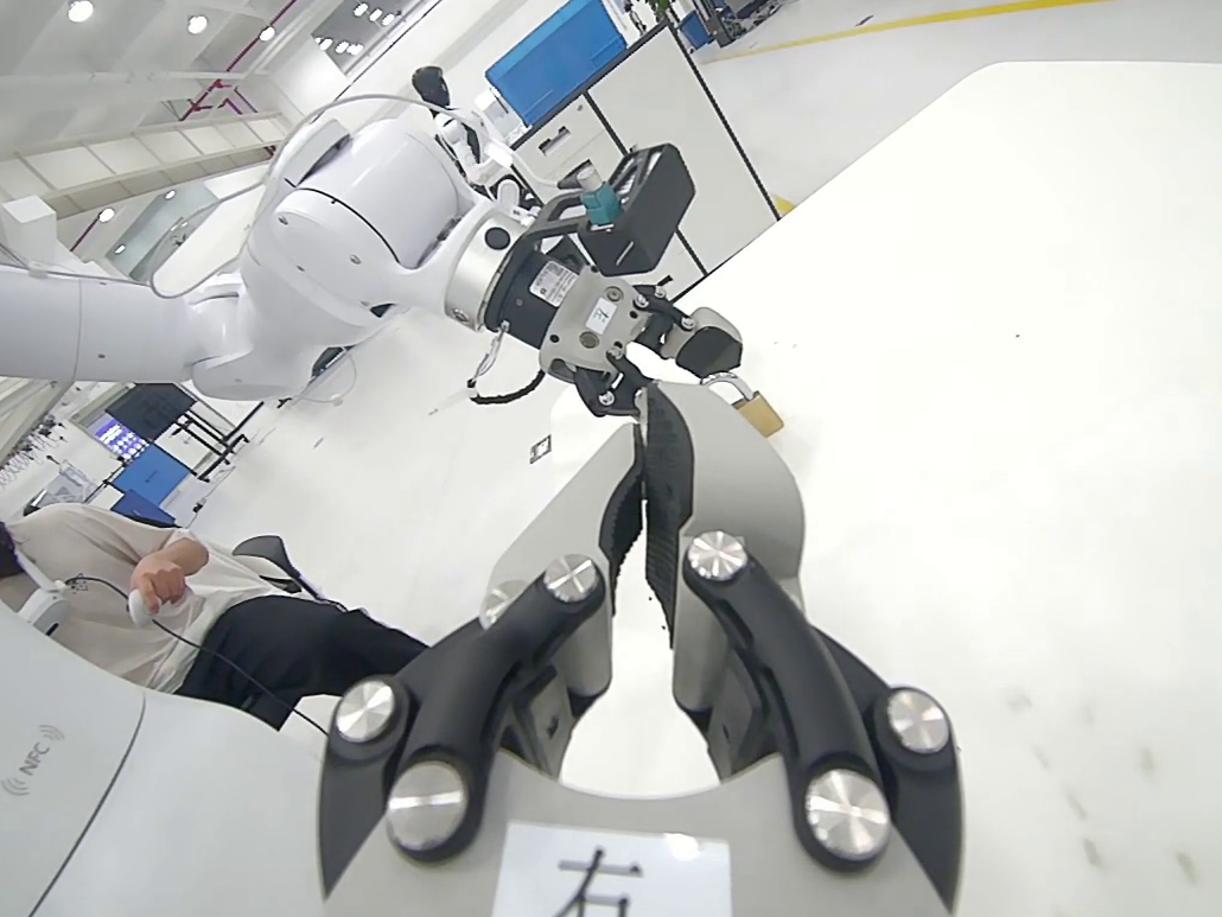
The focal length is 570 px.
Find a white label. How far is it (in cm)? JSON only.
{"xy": [580, 900], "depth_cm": 5.2}
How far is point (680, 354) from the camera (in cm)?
36.7
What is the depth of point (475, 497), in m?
2.49
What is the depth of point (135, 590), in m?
1.03
